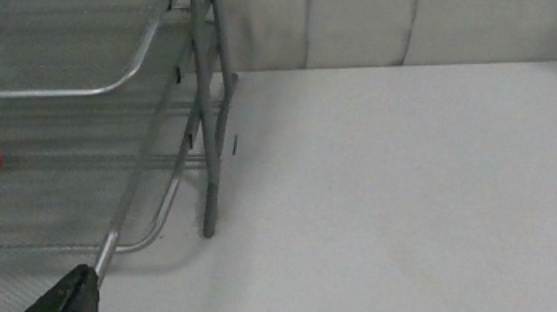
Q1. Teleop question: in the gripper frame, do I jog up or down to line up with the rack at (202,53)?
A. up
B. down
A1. B.

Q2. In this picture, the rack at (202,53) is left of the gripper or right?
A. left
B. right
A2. A.

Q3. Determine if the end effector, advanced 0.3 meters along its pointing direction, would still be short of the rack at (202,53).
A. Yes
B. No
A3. A.

